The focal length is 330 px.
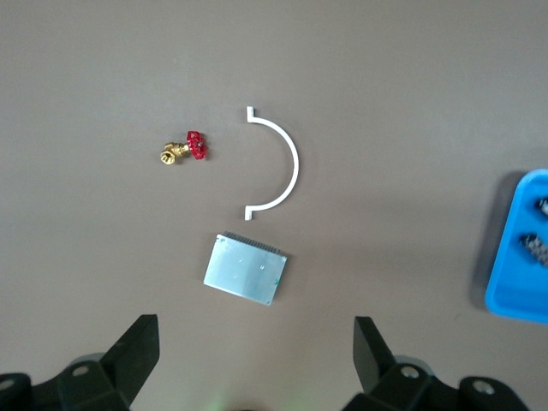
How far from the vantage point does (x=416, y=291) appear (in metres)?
0.624

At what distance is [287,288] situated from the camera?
2.096 ft

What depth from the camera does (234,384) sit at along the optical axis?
68.2cm

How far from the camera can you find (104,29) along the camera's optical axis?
57.8 cm

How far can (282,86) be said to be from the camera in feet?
1.888

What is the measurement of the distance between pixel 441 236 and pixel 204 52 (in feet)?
1.757

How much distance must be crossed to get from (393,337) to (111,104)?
0.689 metres

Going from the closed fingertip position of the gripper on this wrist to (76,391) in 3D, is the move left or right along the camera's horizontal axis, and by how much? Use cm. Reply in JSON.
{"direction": "left", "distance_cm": 4.7}

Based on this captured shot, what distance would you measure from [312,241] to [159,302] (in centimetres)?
32.9

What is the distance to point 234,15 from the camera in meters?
0.561

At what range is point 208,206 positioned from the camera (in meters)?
0.622

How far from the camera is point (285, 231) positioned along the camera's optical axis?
620 mm

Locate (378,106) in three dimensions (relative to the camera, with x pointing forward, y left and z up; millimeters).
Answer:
(571, -176, 177)

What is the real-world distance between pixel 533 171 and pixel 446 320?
305mm

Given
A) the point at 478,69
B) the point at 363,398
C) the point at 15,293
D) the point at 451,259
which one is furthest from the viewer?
the point at 15,293

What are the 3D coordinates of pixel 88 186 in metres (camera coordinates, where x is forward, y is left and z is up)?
(0.630, 0.359, 0.044)

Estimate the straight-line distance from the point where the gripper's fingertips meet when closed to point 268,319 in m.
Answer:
0.513

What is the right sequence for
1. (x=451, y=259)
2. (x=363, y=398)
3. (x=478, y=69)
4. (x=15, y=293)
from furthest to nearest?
(x=15, y=293) → (x=451, y=259) → (x=478, y=69) → (x=363, y=398)

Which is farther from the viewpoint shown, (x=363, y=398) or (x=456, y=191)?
(x=456, y=191)

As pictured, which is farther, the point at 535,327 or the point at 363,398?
the point at 535,327

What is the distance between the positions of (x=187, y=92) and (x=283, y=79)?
6.76 inches

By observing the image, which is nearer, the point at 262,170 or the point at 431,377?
the point at 431,377

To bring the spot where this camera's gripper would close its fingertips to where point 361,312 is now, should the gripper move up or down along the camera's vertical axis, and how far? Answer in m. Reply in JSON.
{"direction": "down", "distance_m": 0.138}

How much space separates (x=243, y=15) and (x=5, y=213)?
1.945 ft

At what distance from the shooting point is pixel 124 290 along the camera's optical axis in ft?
2.173

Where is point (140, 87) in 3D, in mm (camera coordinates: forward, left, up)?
(592, 244, 218)

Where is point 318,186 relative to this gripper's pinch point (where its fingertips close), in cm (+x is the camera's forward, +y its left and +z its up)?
(43.7, -8.5, 10.4)
